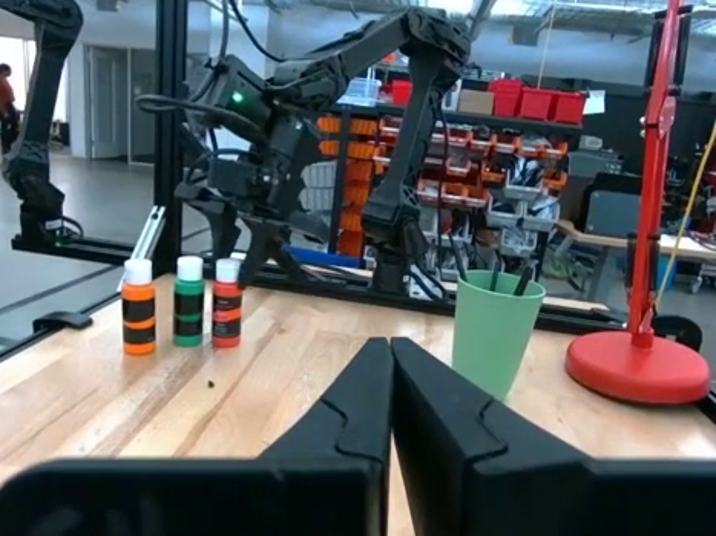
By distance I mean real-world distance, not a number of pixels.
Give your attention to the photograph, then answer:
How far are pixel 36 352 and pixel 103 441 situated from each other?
186 mm

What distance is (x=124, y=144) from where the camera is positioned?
506.4 cm

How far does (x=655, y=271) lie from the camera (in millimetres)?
565

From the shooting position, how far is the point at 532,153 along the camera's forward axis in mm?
2144

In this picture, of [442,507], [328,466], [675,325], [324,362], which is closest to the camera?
[328,466]

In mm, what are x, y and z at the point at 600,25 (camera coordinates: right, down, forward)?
(2141, -2152, 4501)

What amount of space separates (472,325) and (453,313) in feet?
0.834

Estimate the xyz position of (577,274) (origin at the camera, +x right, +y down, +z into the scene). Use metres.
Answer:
(1.260, 0.040, 2.919)

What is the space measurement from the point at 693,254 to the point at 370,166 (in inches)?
57.67

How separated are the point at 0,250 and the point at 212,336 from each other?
11.579ft

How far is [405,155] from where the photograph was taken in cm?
72.3

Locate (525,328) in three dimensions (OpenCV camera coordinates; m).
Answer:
(0.162, 0.059, 0.491)

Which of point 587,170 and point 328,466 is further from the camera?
point 587,170

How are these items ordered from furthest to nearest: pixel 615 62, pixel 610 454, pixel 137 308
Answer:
pixel 615 62, pixel 137 308, pixel 610 454

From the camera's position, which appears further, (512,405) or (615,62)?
(615,62)

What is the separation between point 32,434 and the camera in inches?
15.03

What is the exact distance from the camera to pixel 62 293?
2742 millimetres

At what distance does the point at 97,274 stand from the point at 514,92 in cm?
258.5

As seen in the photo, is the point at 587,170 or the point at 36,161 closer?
the point at 36,161

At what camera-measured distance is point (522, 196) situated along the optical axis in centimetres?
216.2

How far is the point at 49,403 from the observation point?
0.424m

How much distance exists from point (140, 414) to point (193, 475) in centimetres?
44.5

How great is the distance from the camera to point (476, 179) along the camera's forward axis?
2.298m
